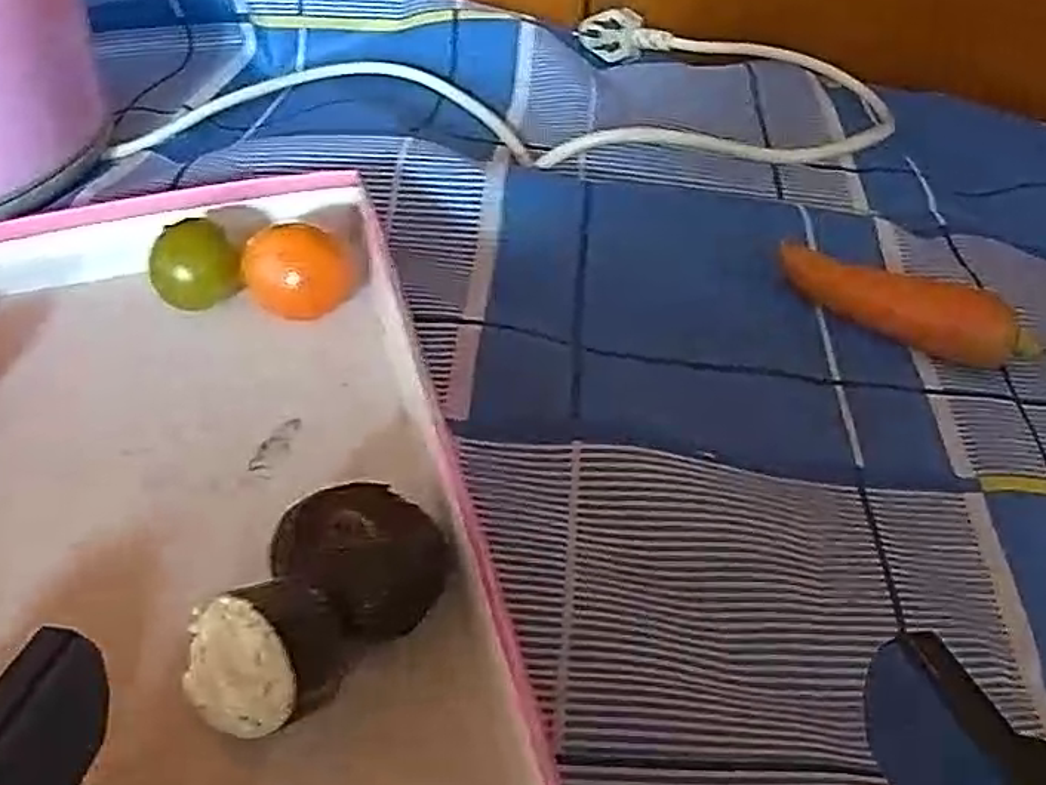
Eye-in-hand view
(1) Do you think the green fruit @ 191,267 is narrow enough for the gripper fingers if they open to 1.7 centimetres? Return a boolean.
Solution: false
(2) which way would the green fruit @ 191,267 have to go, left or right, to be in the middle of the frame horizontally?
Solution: right
